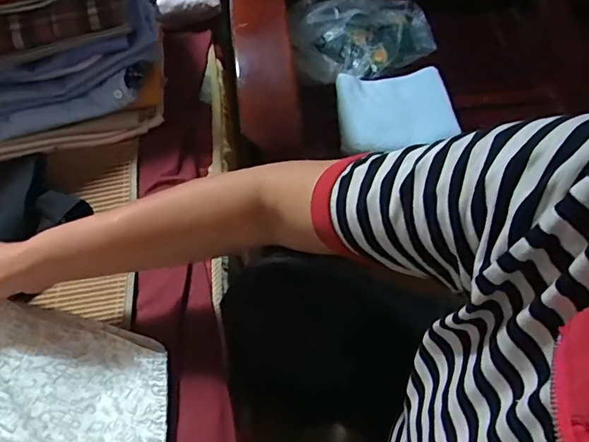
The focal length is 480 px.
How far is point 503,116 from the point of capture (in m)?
0.786

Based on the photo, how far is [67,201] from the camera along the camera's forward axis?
545 mm

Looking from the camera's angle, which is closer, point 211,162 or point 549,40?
point 211,162

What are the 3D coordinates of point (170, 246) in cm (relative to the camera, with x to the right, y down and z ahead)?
(-11.3, 2.3, 43.4)

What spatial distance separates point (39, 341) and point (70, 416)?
7.7 cm

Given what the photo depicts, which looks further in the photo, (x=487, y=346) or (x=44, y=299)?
(x=44, y=299)

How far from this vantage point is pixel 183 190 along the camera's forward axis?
421mm

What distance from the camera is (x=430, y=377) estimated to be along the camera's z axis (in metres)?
0.347

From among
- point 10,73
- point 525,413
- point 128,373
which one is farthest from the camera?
point 10,73

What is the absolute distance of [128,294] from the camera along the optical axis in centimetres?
52.2

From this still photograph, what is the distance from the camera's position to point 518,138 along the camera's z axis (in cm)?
25.9

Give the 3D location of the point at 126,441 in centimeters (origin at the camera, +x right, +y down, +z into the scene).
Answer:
(-15.0, 19.7, 42.6)

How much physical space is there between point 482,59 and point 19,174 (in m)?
0.786

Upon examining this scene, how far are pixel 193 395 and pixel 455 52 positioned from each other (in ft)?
2.603

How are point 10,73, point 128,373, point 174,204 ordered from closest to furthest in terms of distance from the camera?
point 174,204, point 128,373, point 10,73

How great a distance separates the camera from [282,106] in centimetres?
59.1

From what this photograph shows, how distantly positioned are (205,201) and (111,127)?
0.287m

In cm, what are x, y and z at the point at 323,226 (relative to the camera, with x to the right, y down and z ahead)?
(2.2, 0.4, 36.1)

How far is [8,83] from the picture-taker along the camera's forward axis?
599mm

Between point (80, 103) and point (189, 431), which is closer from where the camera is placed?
point (189, 431)

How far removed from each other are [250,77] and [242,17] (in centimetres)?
9.6

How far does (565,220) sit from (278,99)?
0.421 meters

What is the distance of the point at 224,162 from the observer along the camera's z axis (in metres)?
0.658
